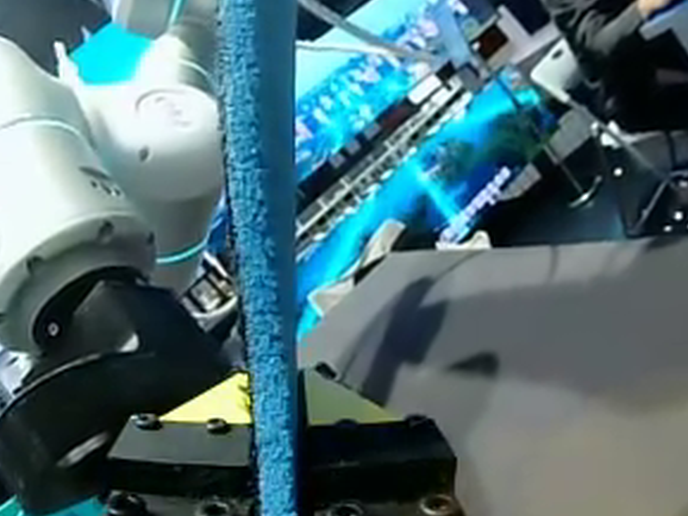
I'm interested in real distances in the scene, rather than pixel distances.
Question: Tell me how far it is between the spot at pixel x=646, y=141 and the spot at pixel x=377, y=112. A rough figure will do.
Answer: About 5 feet.

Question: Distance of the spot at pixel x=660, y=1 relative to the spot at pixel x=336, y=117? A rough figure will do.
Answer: The distance is about 6 feet.

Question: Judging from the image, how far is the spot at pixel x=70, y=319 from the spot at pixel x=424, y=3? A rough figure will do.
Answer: It comes to 8 feet.

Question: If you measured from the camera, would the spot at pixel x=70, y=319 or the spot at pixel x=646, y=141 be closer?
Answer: It looks like the spot at pixel x=70, y=319 is nearer.

